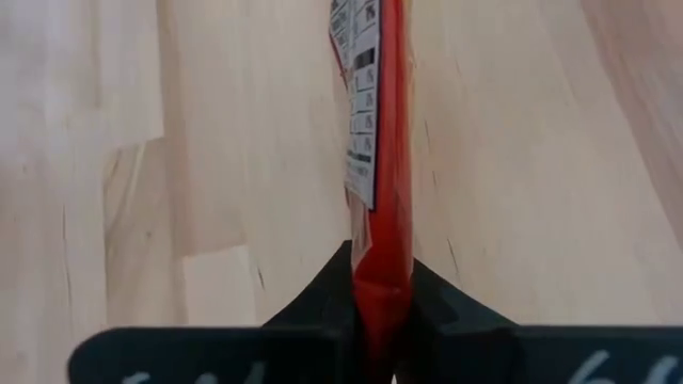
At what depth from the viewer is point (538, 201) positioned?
17.5 centimetres

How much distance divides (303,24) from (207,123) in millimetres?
89

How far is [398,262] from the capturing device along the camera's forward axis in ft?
0.217

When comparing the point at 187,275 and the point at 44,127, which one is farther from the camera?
the point at 44,127

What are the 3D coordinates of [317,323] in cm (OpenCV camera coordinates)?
(-0.4, 2.2, 5.8)

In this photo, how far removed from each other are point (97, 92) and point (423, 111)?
0.733 feet

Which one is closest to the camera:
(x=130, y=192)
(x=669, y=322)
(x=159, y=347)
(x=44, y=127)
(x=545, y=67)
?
(x=159, y=347)

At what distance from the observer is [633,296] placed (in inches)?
6.26

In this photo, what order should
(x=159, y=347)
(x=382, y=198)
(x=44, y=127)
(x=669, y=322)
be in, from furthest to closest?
(x=44, y=127) > (x=669, y=322) > (x=382, y=198) > (x=159, y=347)

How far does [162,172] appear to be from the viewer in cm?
21.6

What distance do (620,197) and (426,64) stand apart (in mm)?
122

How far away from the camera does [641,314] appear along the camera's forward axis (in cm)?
15.7

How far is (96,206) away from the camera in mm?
219

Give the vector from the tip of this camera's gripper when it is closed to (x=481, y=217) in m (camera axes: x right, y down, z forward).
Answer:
(0.063, -0.007, 0.069)

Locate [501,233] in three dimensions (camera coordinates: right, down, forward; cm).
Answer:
(8.2, 2.0, 17.5)

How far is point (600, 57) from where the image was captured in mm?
185

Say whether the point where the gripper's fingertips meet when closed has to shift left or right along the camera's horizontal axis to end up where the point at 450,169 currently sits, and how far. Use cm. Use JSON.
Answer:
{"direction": "right", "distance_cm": 5.0}

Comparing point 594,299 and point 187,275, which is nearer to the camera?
point 594,299

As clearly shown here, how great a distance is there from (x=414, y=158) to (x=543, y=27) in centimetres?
10.6

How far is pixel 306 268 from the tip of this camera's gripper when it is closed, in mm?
86

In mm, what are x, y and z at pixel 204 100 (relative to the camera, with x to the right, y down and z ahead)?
(-87, -61, 222)

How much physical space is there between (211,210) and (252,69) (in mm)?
94

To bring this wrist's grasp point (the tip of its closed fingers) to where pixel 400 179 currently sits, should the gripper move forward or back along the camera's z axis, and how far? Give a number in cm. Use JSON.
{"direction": "back", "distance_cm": 4.3}

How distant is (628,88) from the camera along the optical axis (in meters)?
0.179

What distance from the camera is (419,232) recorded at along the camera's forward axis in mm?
182

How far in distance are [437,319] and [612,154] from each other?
0.172 metres

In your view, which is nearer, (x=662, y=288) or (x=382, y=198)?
(x=382, y=198)
